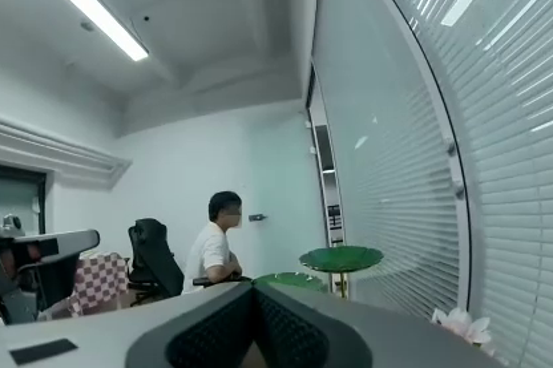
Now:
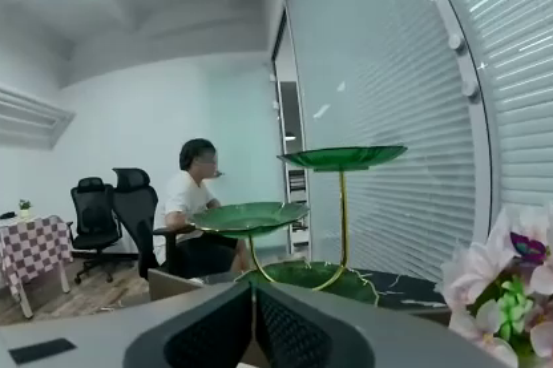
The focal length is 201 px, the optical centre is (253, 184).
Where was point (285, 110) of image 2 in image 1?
[322, 152]
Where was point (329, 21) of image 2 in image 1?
[350, 90]
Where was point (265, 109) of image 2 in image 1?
[302, 154]
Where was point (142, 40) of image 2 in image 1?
[188, 95]
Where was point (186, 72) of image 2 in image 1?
[229, 123]
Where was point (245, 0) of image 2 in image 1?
[276, 51]
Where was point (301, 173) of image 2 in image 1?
[337, 212]
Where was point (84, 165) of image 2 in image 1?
[139, 206]
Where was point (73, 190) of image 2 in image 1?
[130, 229]
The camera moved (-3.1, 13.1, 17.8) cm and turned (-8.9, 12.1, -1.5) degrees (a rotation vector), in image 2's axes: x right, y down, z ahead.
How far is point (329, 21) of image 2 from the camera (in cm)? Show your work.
In image 1: (350, 90)
Lens distortion: too large to triangulate
Estimated depth ≈ 74.4 cm
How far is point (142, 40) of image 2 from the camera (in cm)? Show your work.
In image 1: (188, 95)
Lens distortion: too large to triangulate
Estimated depth ≈ 219.4 cm
